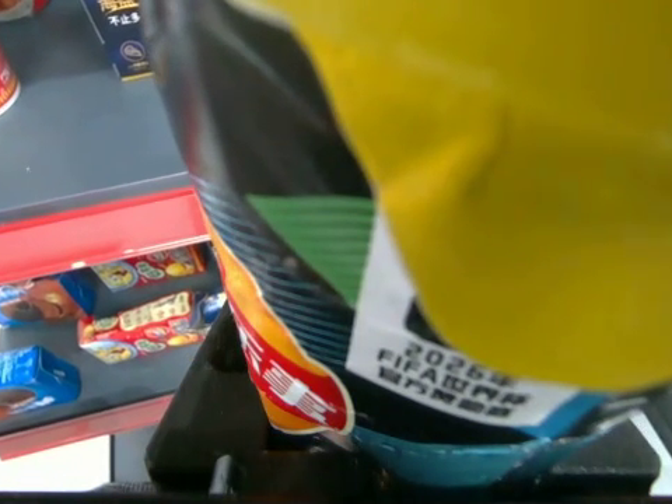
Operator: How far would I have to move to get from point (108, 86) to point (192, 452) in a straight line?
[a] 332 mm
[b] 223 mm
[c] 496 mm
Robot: a
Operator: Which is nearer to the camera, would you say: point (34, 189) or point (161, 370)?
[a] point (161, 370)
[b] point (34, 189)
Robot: b
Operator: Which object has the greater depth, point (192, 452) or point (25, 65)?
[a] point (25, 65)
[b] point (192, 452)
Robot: a
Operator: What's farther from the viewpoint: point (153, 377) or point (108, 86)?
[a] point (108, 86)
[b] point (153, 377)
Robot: b
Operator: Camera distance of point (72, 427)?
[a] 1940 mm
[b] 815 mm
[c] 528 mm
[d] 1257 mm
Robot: c
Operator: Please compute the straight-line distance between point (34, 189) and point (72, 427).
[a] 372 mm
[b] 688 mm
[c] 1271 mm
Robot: a
